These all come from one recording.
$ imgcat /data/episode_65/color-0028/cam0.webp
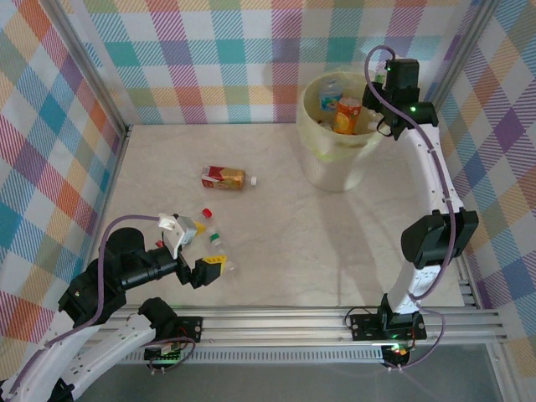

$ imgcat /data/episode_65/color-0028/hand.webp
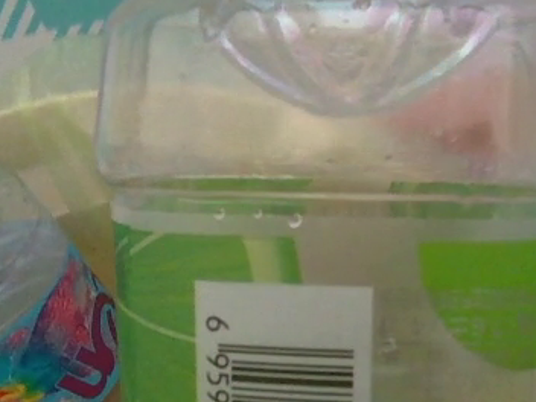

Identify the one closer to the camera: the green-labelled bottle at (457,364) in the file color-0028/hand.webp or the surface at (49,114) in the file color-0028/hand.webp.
The green-labelled bottle at (457,364) in the file color-0028/hand.webp

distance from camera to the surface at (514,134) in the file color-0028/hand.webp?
0.059 m

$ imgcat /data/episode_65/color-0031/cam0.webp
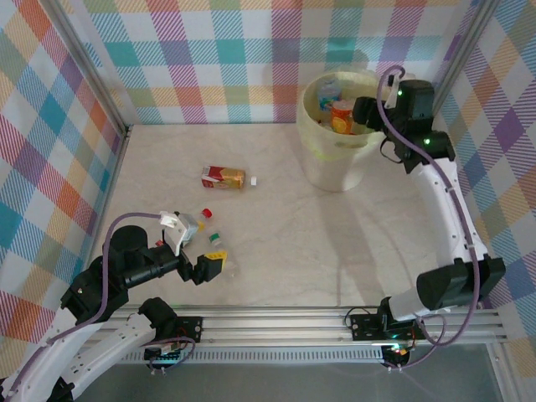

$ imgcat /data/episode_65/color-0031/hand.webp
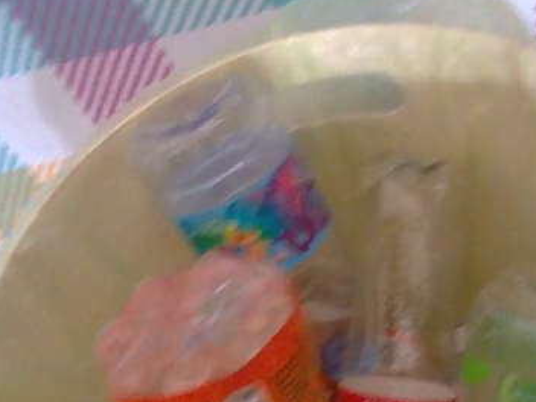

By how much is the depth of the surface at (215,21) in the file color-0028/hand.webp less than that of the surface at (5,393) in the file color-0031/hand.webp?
0.173 m

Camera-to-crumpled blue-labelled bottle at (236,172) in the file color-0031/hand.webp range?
0.267 m

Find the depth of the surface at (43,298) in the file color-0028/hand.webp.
0.195 m

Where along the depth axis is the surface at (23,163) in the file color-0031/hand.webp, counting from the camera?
0.548 m

